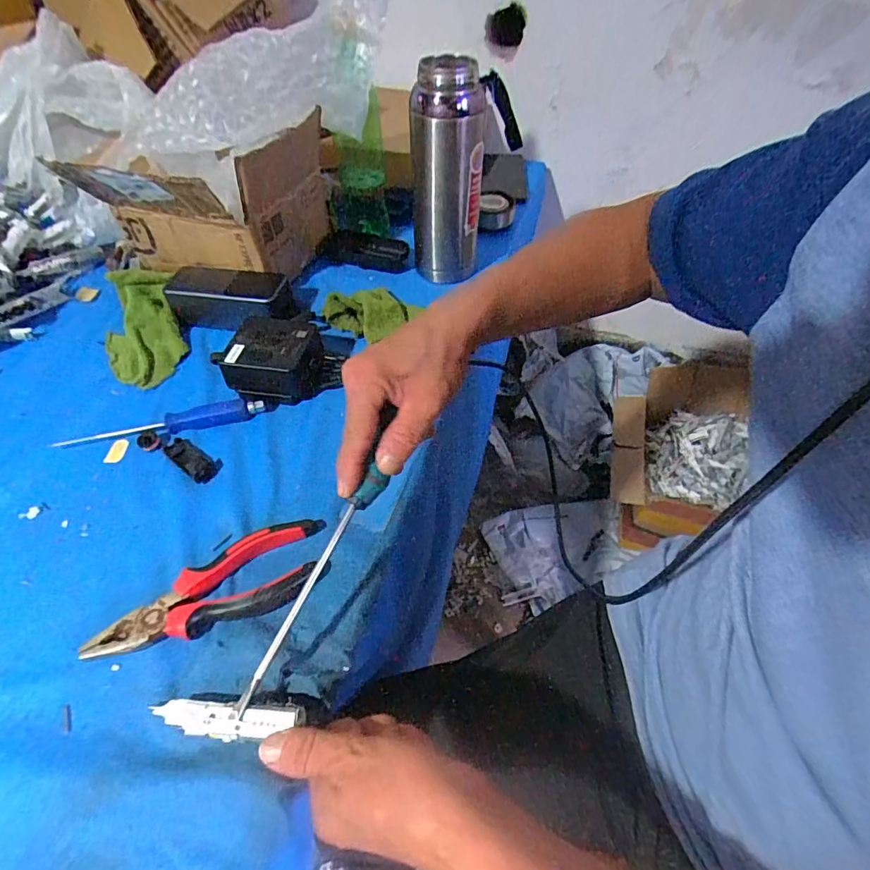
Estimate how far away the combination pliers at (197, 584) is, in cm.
34.4
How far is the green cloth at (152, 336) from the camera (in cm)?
52.7
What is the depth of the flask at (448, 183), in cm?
53.4
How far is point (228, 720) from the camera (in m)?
0.283
